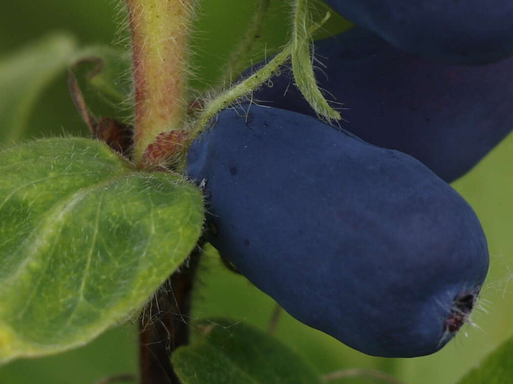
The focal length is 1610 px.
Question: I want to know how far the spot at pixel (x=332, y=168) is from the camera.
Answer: Around 3.4in.

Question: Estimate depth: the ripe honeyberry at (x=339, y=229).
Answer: It's roughly 3.3in from the lens.

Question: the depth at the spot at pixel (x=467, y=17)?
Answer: Around 3.2in.

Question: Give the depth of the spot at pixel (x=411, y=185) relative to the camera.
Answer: Maybe 3.3in.

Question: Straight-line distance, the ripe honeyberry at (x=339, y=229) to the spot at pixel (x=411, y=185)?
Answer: Best guess: 0.2in.

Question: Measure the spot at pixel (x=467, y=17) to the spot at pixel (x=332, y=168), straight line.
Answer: I get 0.5in.

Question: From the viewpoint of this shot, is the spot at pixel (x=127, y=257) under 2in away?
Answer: No

